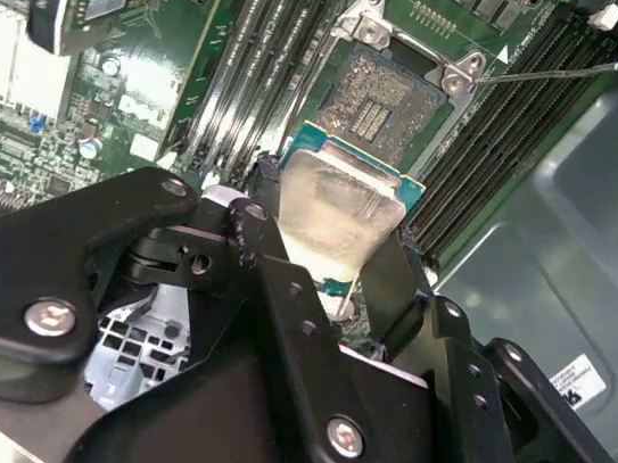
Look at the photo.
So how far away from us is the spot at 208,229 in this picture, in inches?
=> 4.2 inches or so.
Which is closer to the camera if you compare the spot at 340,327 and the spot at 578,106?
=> It looks like the spot at 578,106 is nearer.
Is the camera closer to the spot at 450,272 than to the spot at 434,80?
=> No
